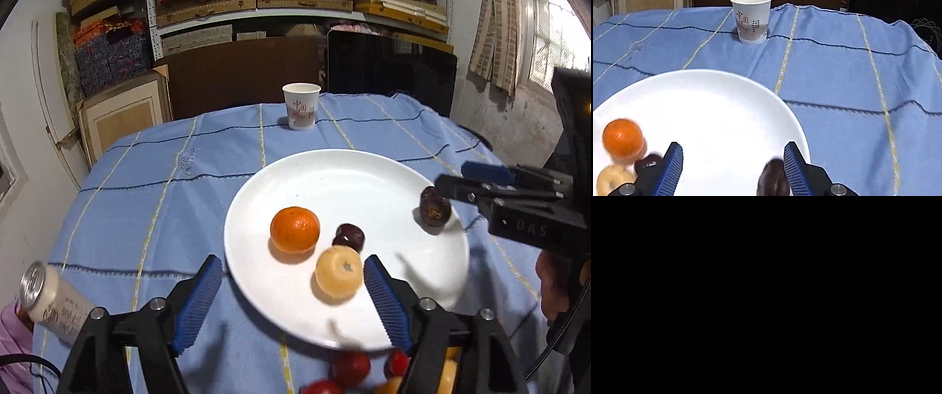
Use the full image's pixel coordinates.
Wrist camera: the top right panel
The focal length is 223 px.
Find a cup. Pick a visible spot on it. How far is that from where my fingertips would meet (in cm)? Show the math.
Where the fingertips would meet: at (736, 151), depth ≈ 12.9 cm
Cup: at (752, 16), depth ≈ 36.2 cm
Forward = object depth - fingertip depth = 36.2 - 12.9 = 23.3 cm
Right of the fingertips ≈ 2.9 cm
Down from the fingertips ≈ -16.1 cm
Straight-line distance = √(forward² + right² + down²) = √(23.3² + 2.9² + (-16.1)²) = 28.5 cm
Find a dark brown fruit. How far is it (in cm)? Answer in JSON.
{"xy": [772, 191], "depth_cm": 15.1}
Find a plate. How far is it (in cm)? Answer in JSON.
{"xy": [719, 104], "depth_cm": 27.1}
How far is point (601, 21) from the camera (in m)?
1.353
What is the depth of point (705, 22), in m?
0.487
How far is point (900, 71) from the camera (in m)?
0.301
